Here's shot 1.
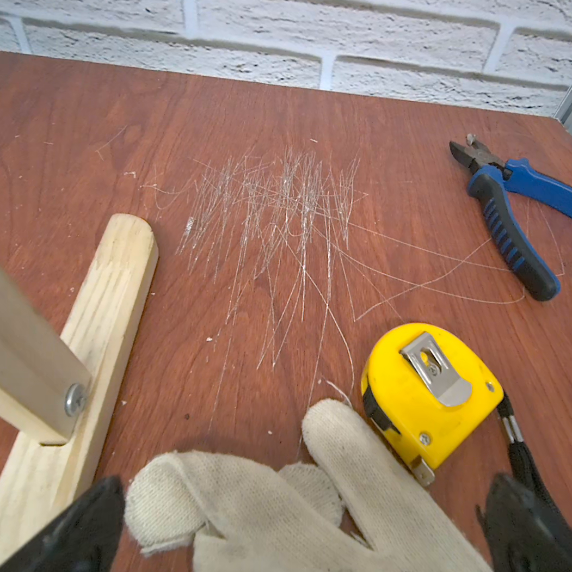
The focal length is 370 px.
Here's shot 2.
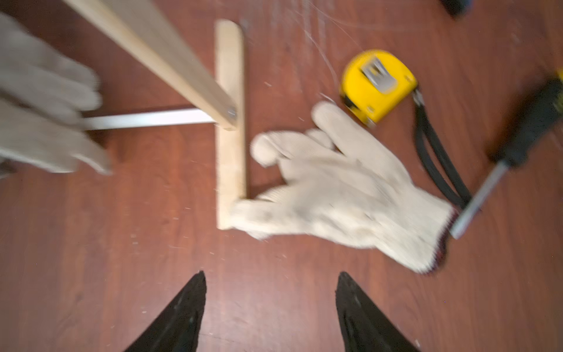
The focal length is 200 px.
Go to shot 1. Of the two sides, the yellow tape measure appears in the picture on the right.
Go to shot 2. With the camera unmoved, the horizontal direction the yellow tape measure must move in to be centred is left.
